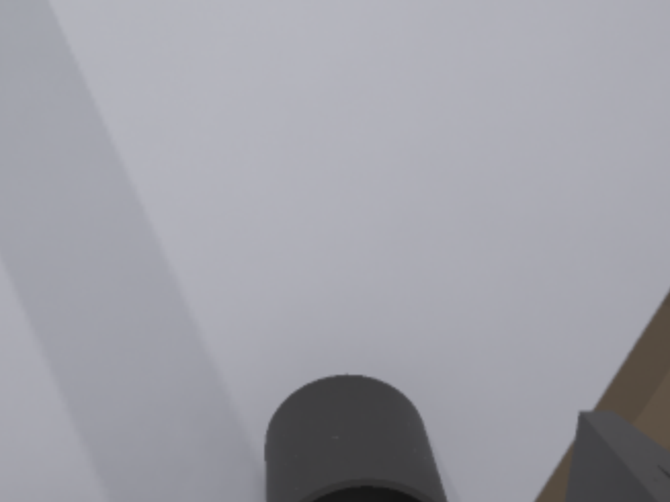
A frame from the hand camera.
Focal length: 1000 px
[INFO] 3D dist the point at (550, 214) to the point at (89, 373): 199 millimeters
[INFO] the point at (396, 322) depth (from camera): 417 millimeters
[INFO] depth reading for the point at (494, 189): 399 millimeters
